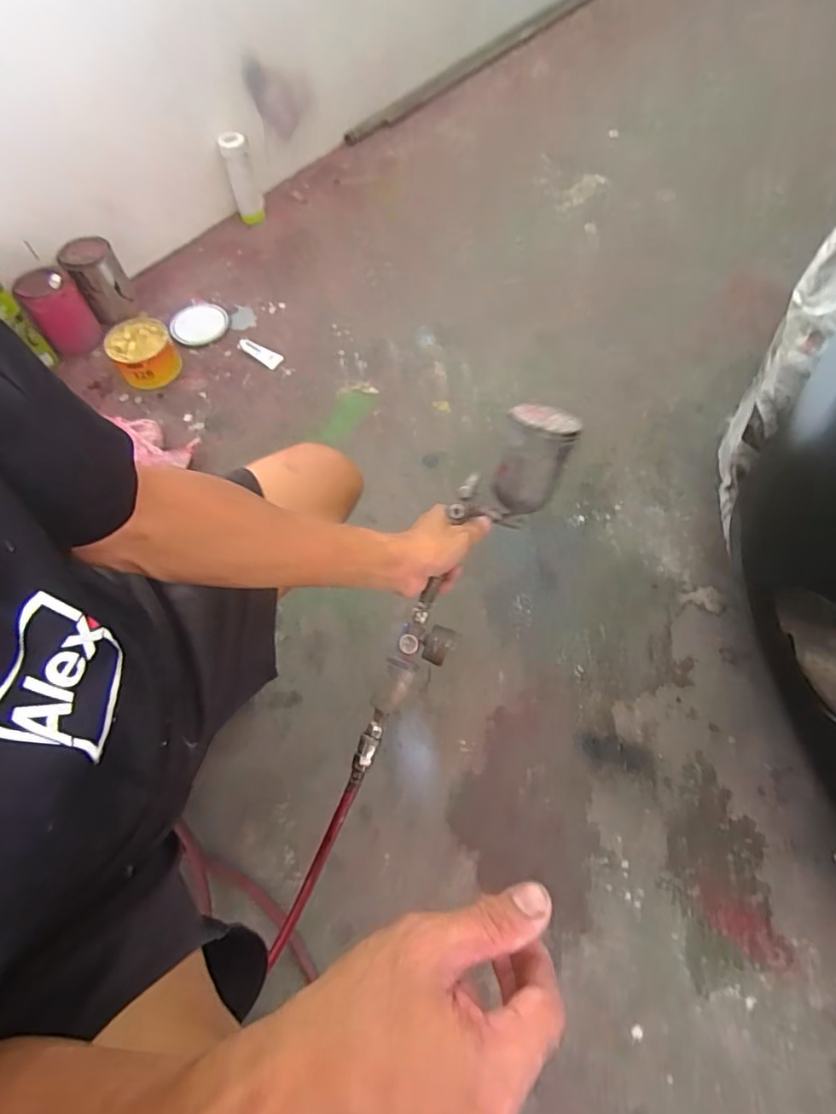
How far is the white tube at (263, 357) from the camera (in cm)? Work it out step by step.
Edge pixels: (237, 344), (281, 365)
Physical span ≈ 10.1 cm
Span in the image = sqrt((281 - 237)^2 + (365 - 344)^2) = 49 px
Focal length ≈ 540 px
Distance from the camera = focal length * physical span / span in the image = 540 * 10.1 / 49 = 111.3 cm
